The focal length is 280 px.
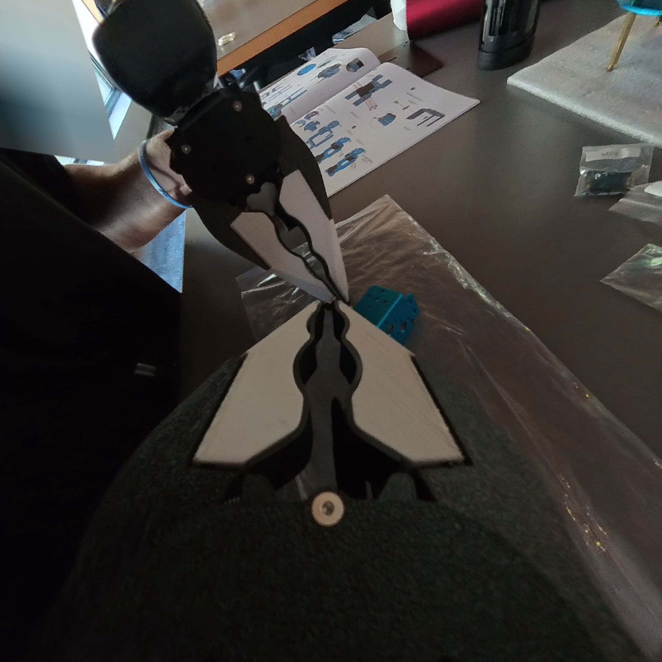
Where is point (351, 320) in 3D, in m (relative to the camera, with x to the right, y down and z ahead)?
(0.008, -0.004, 0.113)

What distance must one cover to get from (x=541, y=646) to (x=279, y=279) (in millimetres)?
266

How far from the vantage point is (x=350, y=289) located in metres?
0.24

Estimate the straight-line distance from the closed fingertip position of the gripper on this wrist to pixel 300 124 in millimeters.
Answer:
385

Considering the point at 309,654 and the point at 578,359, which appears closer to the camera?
the point at 309,654

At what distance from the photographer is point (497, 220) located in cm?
22.3

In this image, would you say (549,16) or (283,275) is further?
(549,16)

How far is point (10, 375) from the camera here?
0.14 meters

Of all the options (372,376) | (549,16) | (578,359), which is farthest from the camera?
(549,16)

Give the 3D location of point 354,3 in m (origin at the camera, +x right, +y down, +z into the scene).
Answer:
(0.067, -0.917, 0.778)

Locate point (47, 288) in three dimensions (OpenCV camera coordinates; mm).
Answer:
(-185, -28, 182)

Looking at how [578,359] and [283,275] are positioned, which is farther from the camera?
[283,275]

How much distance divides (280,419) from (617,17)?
20.67 inches

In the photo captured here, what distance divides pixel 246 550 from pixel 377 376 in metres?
0.05

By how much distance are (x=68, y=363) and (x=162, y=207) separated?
175 millimetres

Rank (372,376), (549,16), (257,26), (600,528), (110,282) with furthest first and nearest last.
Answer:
(257,26) > (549,16) > (110,282) > (600,528) > (372,376)

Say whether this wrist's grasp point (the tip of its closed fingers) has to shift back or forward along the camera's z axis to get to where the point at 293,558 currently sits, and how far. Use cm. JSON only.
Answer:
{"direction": "back", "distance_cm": 10.7}

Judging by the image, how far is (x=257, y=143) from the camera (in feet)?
0.61

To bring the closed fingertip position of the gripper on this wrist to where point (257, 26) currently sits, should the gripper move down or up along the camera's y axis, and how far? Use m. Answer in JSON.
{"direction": "up", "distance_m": 0.883}

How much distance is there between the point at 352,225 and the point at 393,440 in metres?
0.25

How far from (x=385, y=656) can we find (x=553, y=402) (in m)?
0.16

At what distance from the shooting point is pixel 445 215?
0.24 metres

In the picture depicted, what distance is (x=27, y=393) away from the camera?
0.15m

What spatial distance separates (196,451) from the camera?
66mm

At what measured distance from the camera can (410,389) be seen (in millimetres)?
82

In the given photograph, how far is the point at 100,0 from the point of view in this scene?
8.875 ft

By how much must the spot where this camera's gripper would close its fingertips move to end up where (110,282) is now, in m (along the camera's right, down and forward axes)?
(-0.179, -0.024, 0.073)
